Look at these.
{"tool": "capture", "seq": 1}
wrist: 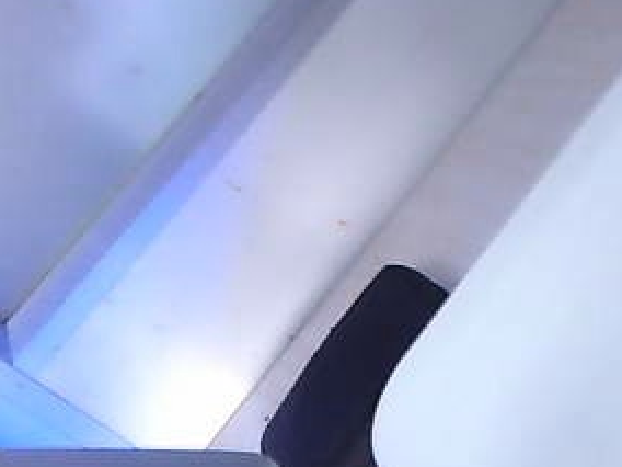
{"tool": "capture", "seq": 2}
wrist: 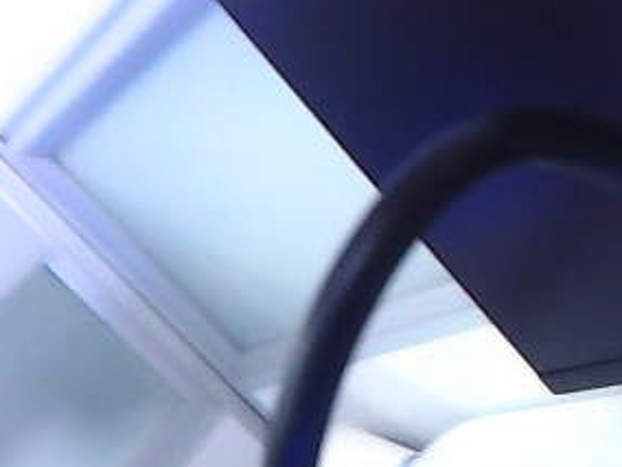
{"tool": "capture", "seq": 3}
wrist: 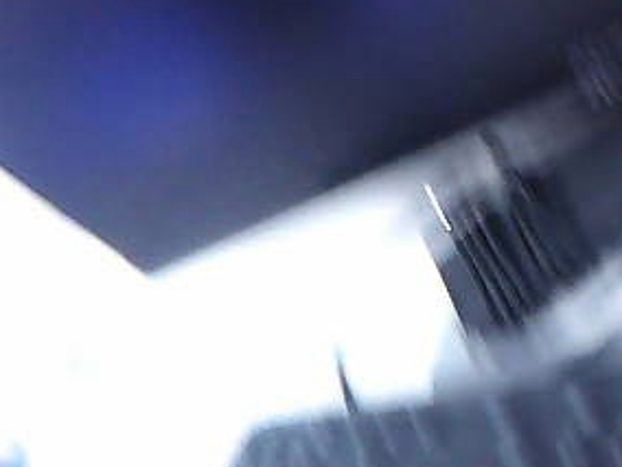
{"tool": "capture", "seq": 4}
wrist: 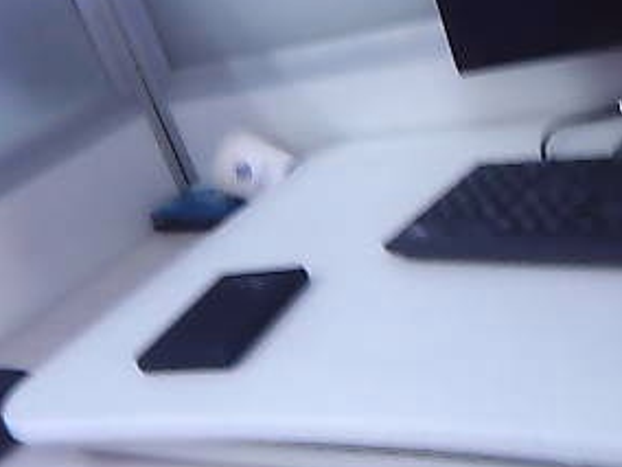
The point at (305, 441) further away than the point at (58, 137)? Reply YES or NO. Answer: NO
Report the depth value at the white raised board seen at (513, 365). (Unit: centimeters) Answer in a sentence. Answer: Measured from the camera, the white raised board seen at (513, 365) is 54.5 centimeters away.
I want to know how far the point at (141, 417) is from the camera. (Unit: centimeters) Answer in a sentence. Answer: The distance between the camera and the point at (141, 417) comes out to 64.8 centimeters.
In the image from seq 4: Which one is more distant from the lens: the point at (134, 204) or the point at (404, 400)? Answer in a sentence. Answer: Checking the point at (134, 204) against the point at (404, 400), the farther from the camera turns out to be the point at (134, 204).
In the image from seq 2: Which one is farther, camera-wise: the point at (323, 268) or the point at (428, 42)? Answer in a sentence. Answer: Comparing how far the point at (323, 268) and the point at (428, 42) are from the camera, the farther is the point at (323, 268).
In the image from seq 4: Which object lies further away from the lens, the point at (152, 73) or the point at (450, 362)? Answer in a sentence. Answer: Between the point at (152, 73) and the point at (450, 362), the one lying at greater depth is the point at (152, 73).
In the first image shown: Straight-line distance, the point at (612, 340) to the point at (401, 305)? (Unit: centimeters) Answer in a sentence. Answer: In the real scene, the point at (612, 340) and the point at (401, 305) are separated by 20.8 centimeters, point to point.
